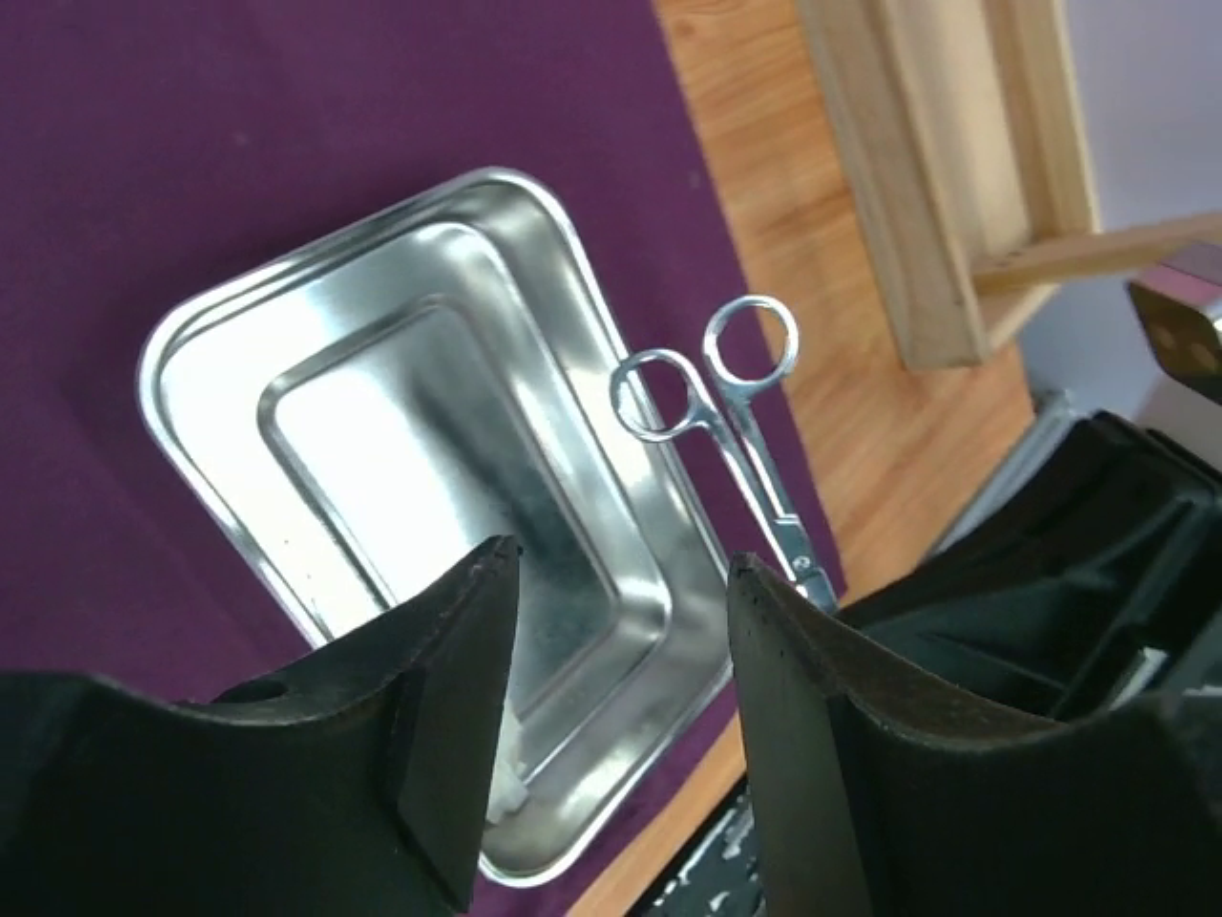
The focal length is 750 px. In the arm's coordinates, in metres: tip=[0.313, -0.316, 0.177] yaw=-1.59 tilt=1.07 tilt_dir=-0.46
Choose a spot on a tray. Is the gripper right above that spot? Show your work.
Tray: pixel (384, 400)
Going straight down, the gripper lands at: (356, 523)
Offset right in the image ≈ 0.009 m
Offset up in the image ≈ 0.047 m
Image right, in the arm's axes = (cos(yaw), sin(yaw)) = (cos(-1.59), sin(-1.59)) = (-0.019, -1.000)
Image up, in the arm's axes = (-sin(yaw), cos(yaw)) = (1.000, -0.019)
Move = offset right * image right + offset up * image up = 0.009 * (-0.019, -1.000) + 0.047 * (1.000, -0.019) = (0.047, -0.010) m
Target = tip + move = (0.313, -0.316) + (0.047, -0.010) = (0.360, -0.326) m
Distance to move = sqrt(0.047^2 + (-0.010)^2) = 0.048 m
Lined up (within 0.02 m)? 0.048 >= 0.02, so no
